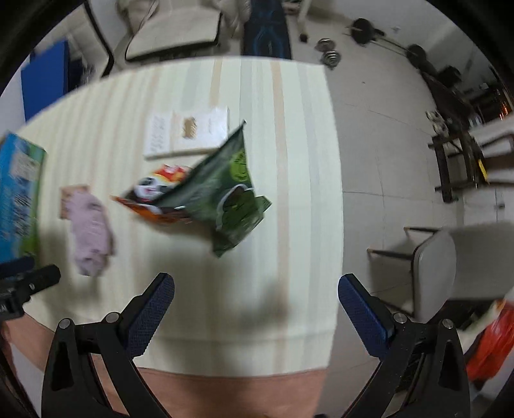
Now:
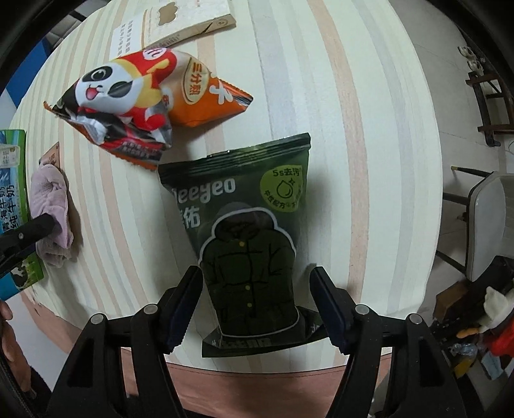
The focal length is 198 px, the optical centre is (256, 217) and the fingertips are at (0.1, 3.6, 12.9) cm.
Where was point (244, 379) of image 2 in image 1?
[207, 383]
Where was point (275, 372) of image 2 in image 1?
[232, 376]
